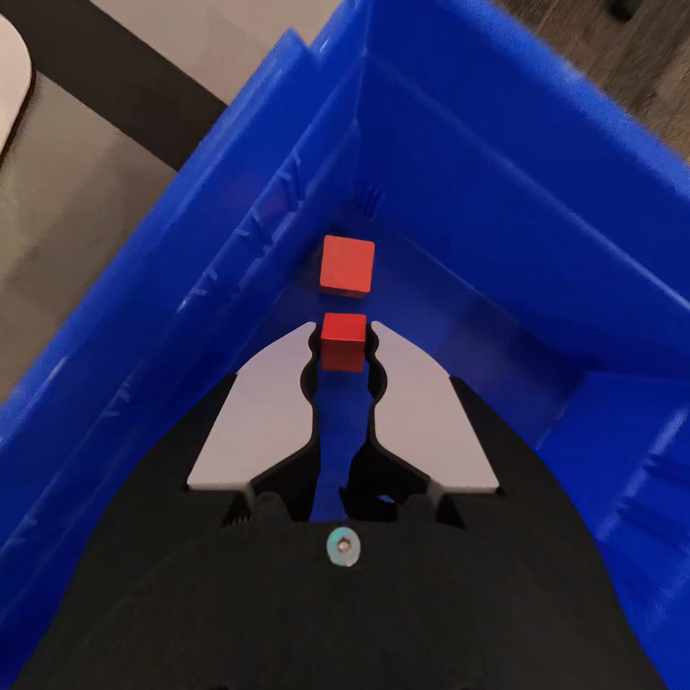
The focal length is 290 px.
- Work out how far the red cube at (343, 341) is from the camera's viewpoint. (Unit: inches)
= 5.0
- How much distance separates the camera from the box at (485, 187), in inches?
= 4.4
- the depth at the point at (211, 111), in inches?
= 6.5
